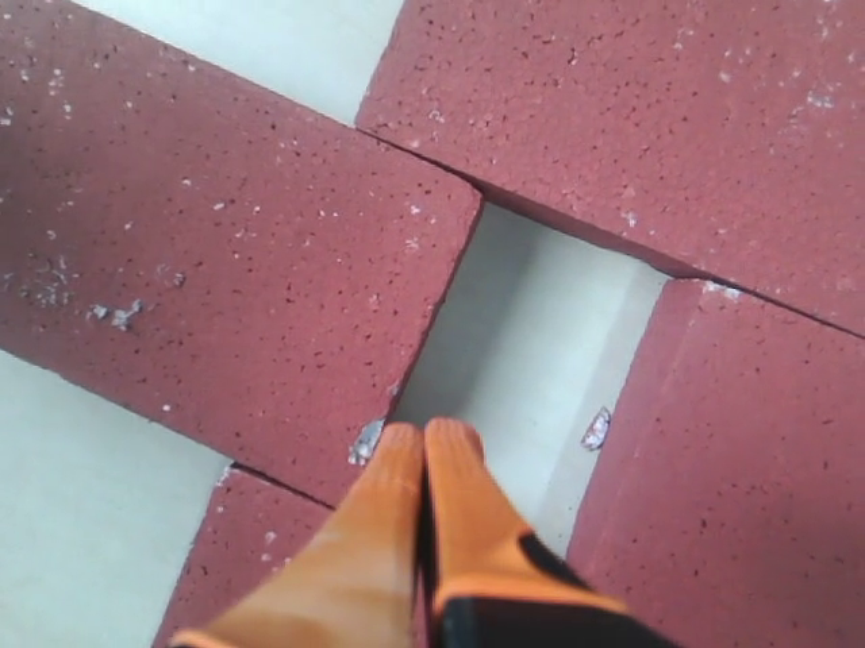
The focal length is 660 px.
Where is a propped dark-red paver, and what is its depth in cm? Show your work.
Pixel: (226, 262)
Edges: (109, 397), (251, 84)
Apparent size = sqrt((251 - 109)^2 + (397 - 84)^2) = 344 px
True size: about 11.8 cm
Depth = focal length * true size / apparent size = 660 * 11.8 / 344 = 22.6 cm
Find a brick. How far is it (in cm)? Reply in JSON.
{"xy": [683, 134], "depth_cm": 21.9}
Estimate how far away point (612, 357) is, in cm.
26.6
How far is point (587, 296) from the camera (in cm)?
26.7
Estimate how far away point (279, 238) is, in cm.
22.8
